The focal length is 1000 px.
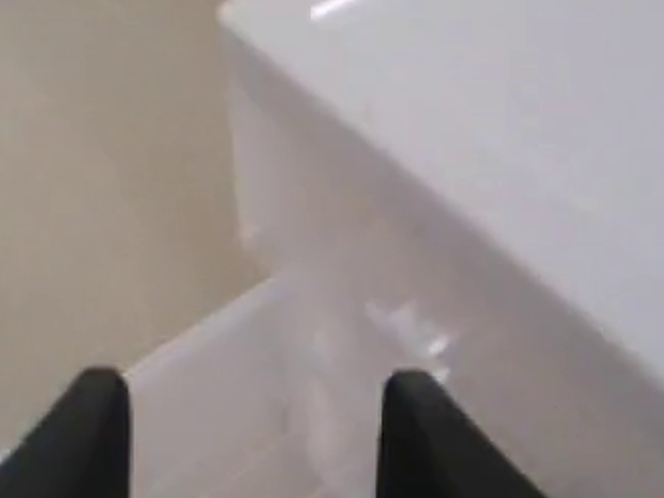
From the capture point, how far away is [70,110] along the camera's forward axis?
24.88 inches

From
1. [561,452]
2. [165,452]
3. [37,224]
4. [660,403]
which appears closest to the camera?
[660,403]

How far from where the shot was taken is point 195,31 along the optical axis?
692mm

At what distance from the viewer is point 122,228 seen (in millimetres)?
554

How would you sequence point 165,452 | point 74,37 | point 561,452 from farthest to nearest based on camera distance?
point 74,37, point 165,452, point 561,452

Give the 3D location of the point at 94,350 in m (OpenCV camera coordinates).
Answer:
(-0.117, 0.050, 0.493)

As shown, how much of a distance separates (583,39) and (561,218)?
7.0cm

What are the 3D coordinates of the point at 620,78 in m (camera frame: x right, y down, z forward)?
(0.072, -0.043, 0.254)

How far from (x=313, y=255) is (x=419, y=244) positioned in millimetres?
72

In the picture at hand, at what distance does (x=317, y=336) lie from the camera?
0.359 meters

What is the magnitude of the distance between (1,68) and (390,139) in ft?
1.649

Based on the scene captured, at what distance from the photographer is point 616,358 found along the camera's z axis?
197mm

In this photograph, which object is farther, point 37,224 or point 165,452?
point 37,224

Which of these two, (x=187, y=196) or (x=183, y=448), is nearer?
(x=183, y=448)

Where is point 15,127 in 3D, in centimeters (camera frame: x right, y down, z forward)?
(-20.1, -7.7, 62.1)

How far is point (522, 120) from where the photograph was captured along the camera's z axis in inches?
9.52

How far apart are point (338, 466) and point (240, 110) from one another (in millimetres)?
192

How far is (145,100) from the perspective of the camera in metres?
0.637

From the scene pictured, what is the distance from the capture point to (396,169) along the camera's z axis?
9.21 inches

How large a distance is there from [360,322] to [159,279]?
23.9 cm

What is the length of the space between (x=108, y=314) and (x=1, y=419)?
0.075 meters

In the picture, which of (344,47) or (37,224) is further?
(37,224)

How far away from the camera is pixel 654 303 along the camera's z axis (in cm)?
20.1
